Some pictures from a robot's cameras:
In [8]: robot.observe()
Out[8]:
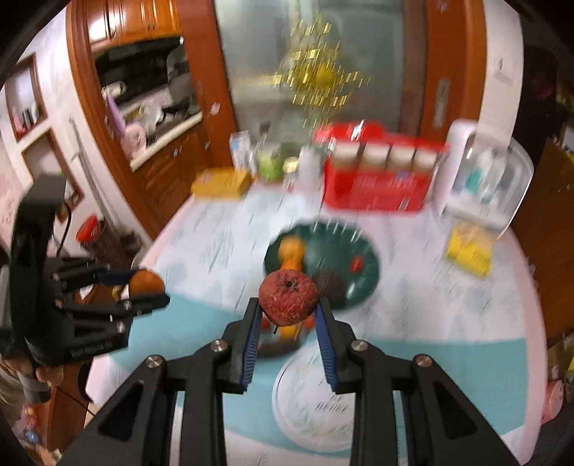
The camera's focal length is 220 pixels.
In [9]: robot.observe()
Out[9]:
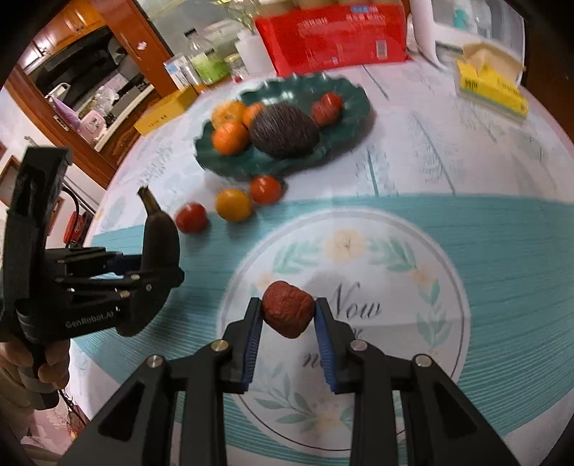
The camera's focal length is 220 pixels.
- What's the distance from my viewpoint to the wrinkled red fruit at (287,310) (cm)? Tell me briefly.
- Looks like 10.5cm.
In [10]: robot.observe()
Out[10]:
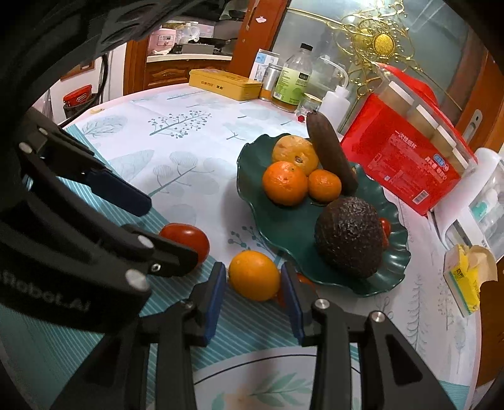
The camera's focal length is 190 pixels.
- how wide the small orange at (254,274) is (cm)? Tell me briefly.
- About 3.6cm across.
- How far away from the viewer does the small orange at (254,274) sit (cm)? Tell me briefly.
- Estimated at 11.1cm.
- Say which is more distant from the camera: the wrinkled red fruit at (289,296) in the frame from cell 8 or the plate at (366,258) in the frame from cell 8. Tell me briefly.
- My answer is the plate.
